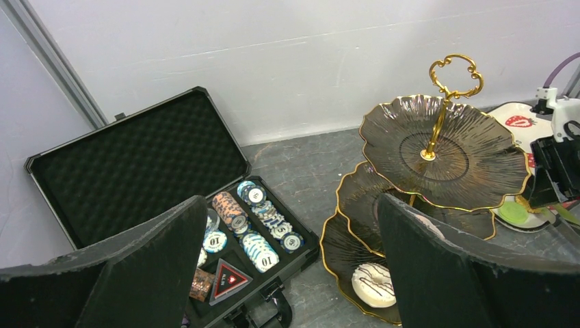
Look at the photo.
After rotating the frame by 180°, which direction from the white chip at (216,238), left or right, would you look to find the donut at (371,276)?
Left.
If the white chip at (216,238) and the donut at (371,276) were packed into a tray keeping their left-to-right order from the photo, which end would the donut at (371,276) go in, right or left?
Right.
